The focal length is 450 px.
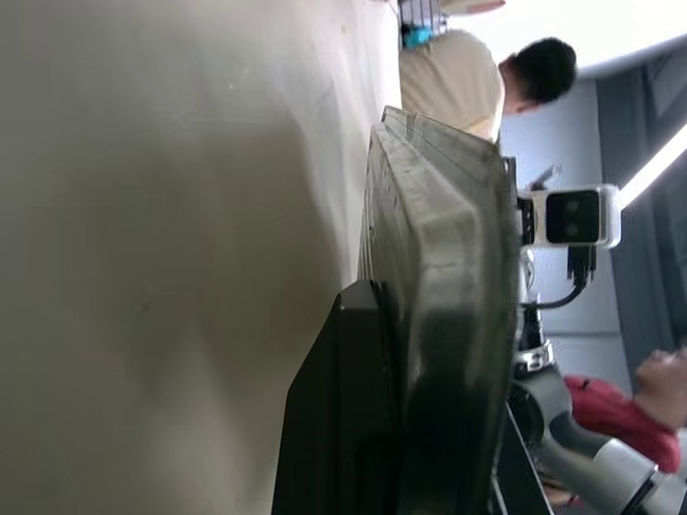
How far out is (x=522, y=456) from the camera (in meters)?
0.07

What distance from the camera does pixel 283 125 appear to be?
0.17 metres

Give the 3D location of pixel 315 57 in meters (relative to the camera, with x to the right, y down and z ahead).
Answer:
(-0.013, -0.091, 0.205)

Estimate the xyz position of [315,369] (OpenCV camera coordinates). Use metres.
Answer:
(-0.004, 0.017, 0.068)

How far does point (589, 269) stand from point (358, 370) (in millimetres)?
313

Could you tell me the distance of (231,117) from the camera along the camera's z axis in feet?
0.45

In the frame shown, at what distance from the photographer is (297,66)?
186mm

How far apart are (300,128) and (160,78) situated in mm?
80

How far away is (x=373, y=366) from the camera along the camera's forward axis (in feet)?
0.21

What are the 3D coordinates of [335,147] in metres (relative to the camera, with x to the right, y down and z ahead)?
(-0.004, -0.055, 0.223)

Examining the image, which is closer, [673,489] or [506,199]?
[506,199]

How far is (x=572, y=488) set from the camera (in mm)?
396

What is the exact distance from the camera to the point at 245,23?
149mm

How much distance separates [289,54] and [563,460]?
0.40 m

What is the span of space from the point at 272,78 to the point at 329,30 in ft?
0.27

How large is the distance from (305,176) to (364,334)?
0.415 feet

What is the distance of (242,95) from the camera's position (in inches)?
5.67

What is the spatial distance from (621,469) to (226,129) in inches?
17.20

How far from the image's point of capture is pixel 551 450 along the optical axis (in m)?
0.40
